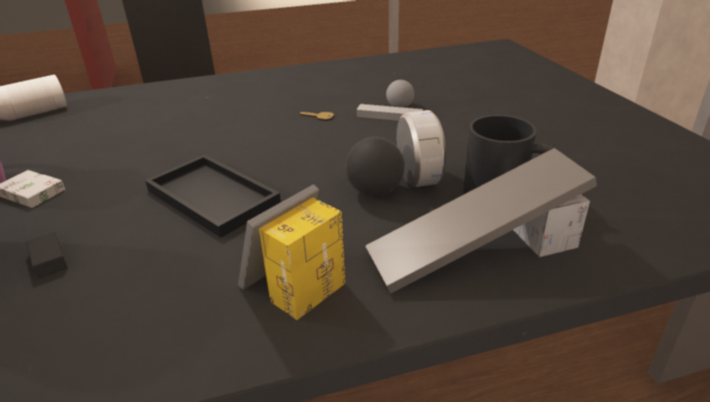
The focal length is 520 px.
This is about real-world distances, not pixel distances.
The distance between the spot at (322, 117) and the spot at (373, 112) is 7.5 cm.
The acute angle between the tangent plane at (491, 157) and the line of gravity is 0°.
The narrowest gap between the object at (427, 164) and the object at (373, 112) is 12.5 cm.
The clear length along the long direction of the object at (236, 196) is 13.5 cm.
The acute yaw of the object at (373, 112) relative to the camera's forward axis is 73°.
